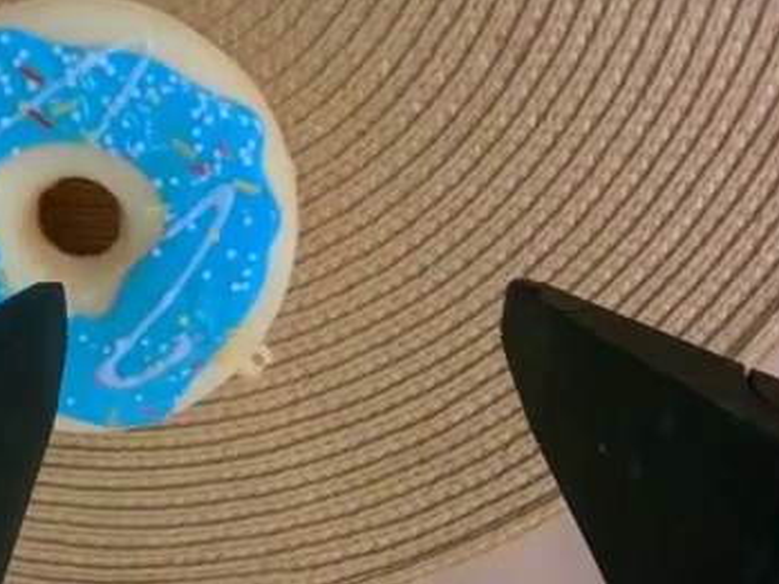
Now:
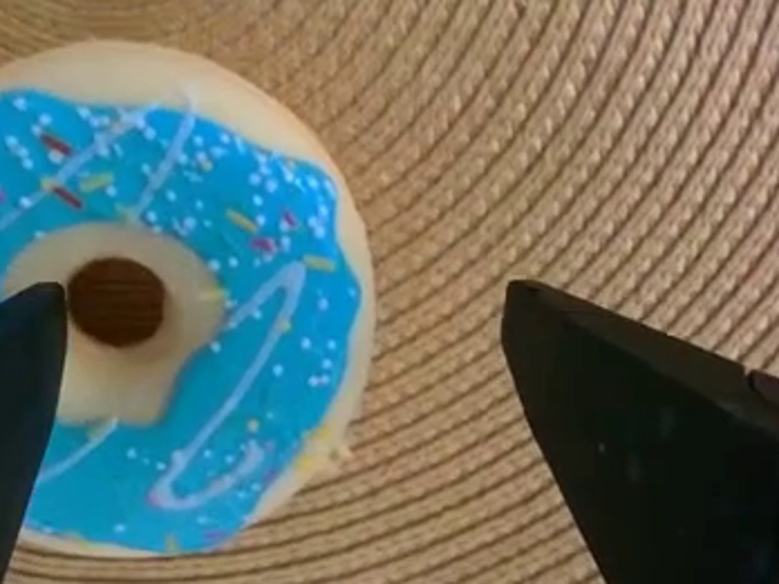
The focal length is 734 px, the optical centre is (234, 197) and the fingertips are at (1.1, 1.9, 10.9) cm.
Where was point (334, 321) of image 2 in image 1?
[256, 236]
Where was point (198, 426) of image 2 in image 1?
[138, 318]
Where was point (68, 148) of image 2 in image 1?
[42, 79]
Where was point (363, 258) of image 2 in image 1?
[287, 187]
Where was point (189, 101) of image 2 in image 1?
[145, 46]
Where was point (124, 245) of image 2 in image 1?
[84, 163]
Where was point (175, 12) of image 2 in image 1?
out of view
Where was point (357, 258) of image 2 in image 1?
[279, 186]
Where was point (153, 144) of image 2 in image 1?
[112, 79]
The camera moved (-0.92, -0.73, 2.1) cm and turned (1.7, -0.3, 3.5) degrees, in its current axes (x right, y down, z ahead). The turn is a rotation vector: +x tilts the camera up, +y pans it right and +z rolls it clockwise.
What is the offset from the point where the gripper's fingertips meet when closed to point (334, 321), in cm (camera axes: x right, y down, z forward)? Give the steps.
In image 1: (256, 236)
Lens distortion: small
With the camera's turn undone = (256, 236) rotated by (-1.7, 0.3, -3.5) degrees = (263, 256)
Disparity in x = 263 - 334 = -71 px
Pixels from centre = 263 - 234 = 29 px
Depth = (focal length × move right - pixels from centre × move ahead) / disparity = (734 × (-0.92) - 29 × 2.1) / (-71) = (-675.28 - 60.9) / (-71) = -736.18 / (-71) = 10.4 cm
Right of the camera = (x - centre x) × depth / focal length = (334 - 234) × 10.4 / 734 = 1.4 cm
Down from the camera = (y - centre y) × depth / focal length = (321 - 197) × 10.4 / 734 = 1.8 cm
From the fingertips = (right, down, depth) - fingertips = (1.4, 1.8, 10.4) - (1.1, 1.9, 10.9) = (0.3, -0.1, -0.5) cm
Between the fingers? yes
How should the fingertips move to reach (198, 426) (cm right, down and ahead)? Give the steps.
In image 1: (138, 318)
Lens distortion: small
With the camera's turn undone = (138, 318) rotated by (-1.7, 0.3, -3.5) degrees = (150, 346)
Disparity in y = 346 - 426 = -80 px
Pixels from centre = 346 - 197 = 149 px
Depth = (focal length × move down - pixels from centre × move ahead) / disparity = (734 × (-0.73) - 149 × 2.1) / (-80) = (-535.82 - 312.9) / (-80) = -848.72 / (-80) = 10.6 cm
Right of the camera = (x - centre x) × depth / focal length = (198 - 234) × 10.6 / 734 = -0.5 cm
Down from the camera = (y - centre y) × depth / focal length = (426 - 197) × 10.6 / 734 = 3.3 cm
From the fingertips = (right, down, depth) - fingertips = (-0.5, 3.3, 10.6) - (1.1, 1.9, 10.9) = (-1.6, 1.4, -0.3) cm
Between the fingers? maybe
